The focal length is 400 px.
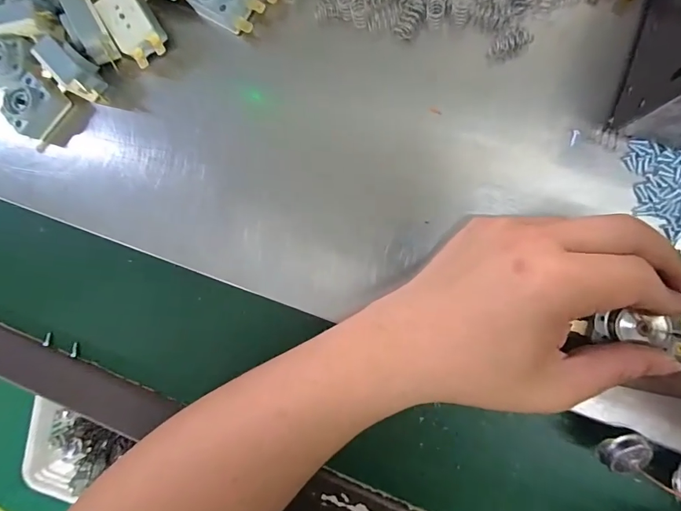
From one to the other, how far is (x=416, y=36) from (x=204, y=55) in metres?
0.154

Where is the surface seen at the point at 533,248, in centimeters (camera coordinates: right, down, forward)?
(8.0, -0.3, 16.6)

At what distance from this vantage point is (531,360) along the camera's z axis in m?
0.170

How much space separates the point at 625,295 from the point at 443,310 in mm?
75

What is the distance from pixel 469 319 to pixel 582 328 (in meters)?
0.071

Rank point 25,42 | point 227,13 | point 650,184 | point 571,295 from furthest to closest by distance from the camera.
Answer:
point 25,42
point 227,13
point 650,184
point 571,295

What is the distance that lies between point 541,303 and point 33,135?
0.336m

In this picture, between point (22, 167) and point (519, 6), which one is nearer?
point (519, 6)

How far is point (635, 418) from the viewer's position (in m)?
0.226

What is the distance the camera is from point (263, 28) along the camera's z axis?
0.884ft

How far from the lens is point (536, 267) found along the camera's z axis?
6.26 inches

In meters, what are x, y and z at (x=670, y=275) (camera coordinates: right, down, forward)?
(0.151, 0.009, 0.181)

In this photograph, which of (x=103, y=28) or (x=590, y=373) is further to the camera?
(x=103, y=28)

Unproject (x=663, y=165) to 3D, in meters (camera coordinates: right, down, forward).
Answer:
(0.182, -0.051, 0.220)

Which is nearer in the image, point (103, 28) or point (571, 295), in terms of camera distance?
point (571, 295)

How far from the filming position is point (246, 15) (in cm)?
25.6

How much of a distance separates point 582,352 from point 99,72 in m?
0.341

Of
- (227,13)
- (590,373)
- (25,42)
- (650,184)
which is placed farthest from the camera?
(25,42)

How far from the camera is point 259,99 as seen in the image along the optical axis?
1.058 feet

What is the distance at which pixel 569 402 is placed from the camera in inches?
7.22

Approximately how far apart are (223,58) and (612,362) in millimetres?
310

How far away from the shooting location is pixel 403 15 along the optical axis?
0.233 meters

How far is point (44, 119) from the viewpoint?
0.282 meters
